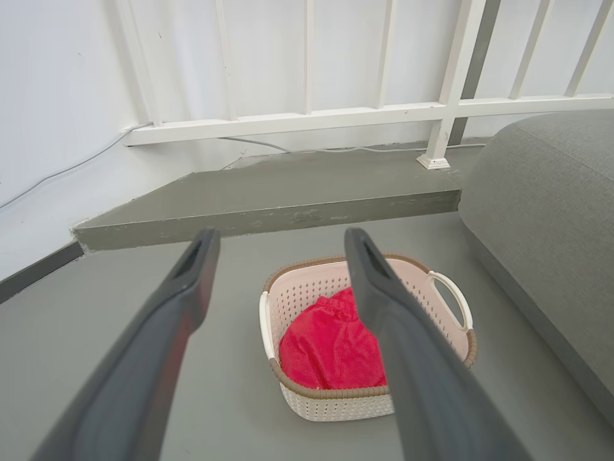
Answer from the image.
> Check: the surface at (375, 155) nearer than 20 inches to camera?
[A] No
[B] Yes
A
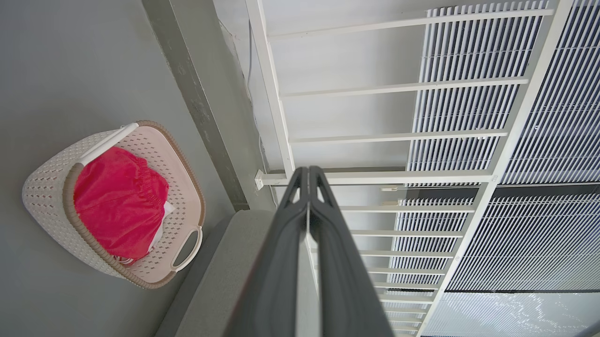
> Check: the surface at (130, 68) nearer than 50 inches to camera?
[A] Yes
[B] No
A
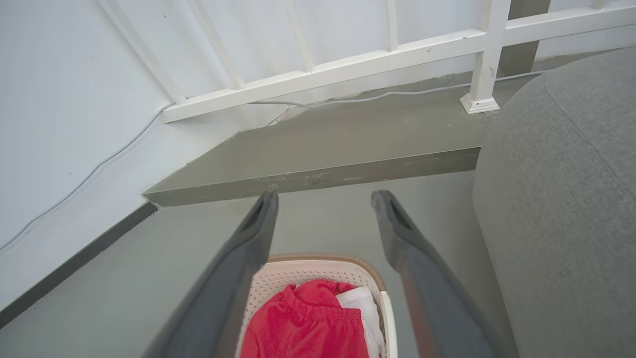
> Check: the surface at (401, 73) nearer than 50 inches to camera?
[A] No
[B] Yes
B
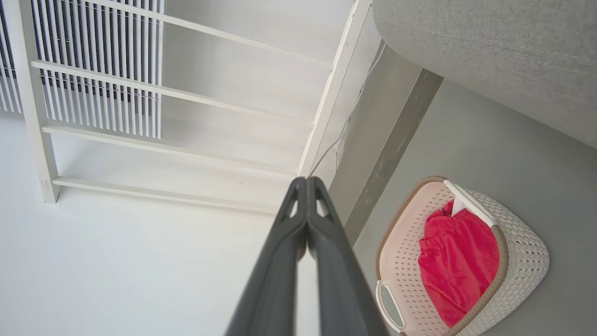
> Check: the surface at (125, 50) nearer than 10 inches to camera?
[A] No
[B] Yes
A
